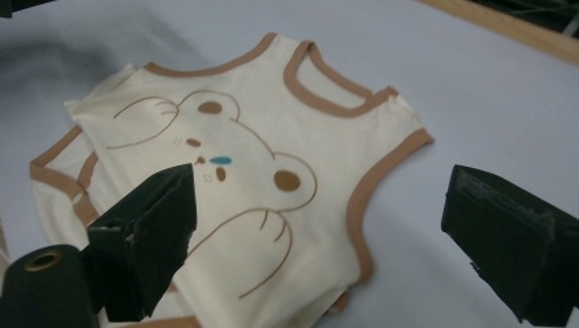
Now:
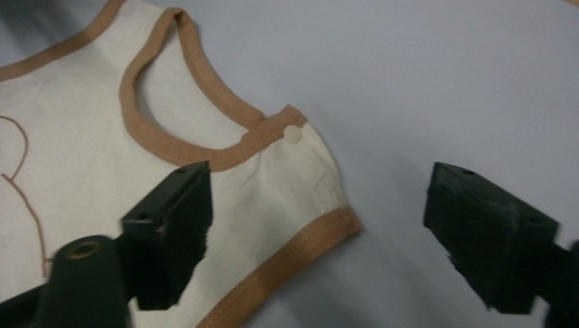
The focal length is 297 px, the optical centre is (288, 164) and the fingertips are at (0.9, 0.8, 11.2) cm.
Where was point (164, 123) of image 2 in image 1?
[316, 95]
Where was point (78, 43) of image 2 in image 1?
[250, 57]
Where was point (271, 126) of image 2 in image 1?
[379, 96]
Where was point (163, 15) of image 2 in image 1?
[301, 44]
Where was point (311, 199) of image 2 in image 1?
[407, 127]
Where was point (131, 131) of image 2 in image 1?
[299, 99]
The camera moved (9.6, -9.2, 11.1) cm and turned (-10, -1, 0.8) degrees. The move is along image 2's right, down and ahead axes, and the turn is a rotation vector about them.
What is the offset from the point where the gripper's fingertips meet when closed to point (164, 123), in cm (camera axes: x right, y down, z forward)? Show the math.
Same point in image 1: (316, 95)
Lens distortion: small
With the camera's turn undone = (316, 95) rotated by (10, 1, -0.8) degrees = (322, 37)
Disparity in x = 322 - 164 = 158 px
Pixels from centre = 322 - 288 = 34 px
Depth = (focal length × move right - pixels from centre × move ahead) / disparity = (297 × 9.6 - 34 × 11.1) / 158 = (2851.2 - 377.4) / 158 = 2473.8 / 158 = 15.7 cm
Right of the camera = (x - centre x) × depth / focal length = (164 - 288) × 15.7 / 297 = -6.6 cm
Down from the camera = (y - centre y) × depth / focal length = (123 - 164) × 15.7 / 297 = -2.2 cm
From the fingertips = (right, down, depth) - fingertips = (-6.6, -2.2, 15.7) - (0.9, 0.8, 11.2) = (-7.5, -3.0, 4.5) cm
Between the fingers? no
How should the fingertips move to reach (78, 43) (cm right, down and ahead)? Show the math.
Same point in image 1: (250, 57)
Lens distortion: small
With the camera's turn undone = (250, 57) rotated by (10, 1, -0.8) degrees = (250, -5)
Disparity in x = 250 - 78 = 172 px
Pixels from centre = 250 - 288 = -38 px
Depth = (focal length × move right - pixels from centre × move ahead) / disparity = (297 × 9.6 - (-38) × 11.1) / 172 = (2851.2 - (-421.8)) / 172 = 3273 / 172 = 19.0 cm
Right of the camera ≈ -13.6 cm
Down from the camera ≈ -7.9 cm
From the fingertips = (right, down, depth) - fingertips = (-13.6, -7.9, 19.0) - (0.9, 0.8, 11.2) = (-14.5, -8.7, 7.8) cm
Between the fingers? no
